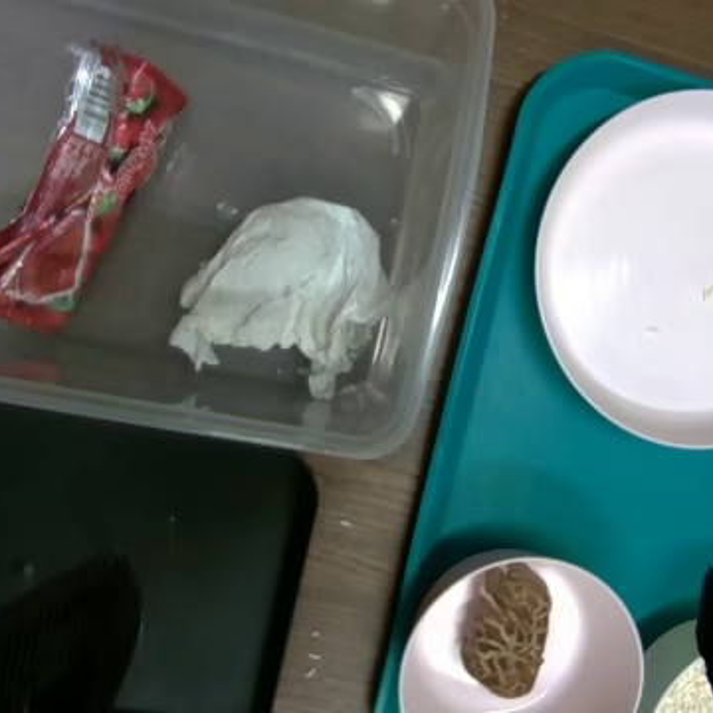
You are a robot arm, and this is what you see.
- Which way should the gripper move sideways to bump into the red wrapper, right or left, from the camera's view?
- left
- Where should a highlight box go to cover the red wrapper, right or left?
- left
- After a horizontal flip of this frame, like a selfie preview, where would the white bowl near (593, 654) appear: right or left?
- left
